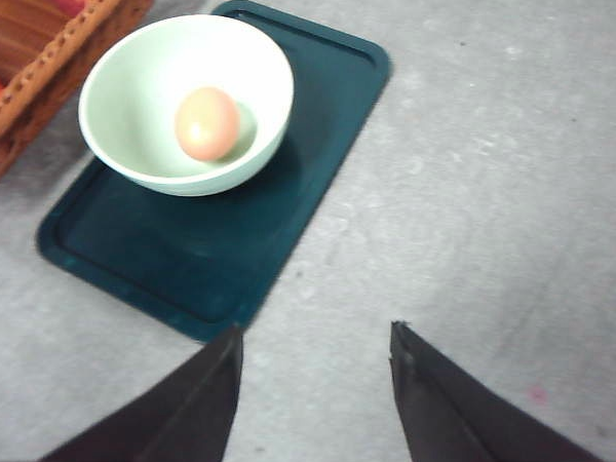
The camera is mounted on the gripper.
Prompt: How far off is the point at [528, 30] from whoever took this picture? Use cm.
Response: Around 38.9 cm.

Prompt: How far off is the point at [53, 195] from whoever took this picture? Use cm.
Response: Around 34.2 cm.

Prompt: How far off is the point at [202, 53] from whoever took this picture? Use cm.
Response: Around 32.9 cm.

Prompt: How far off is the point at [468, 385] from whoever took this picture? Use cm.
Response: Around 9.0 cm.

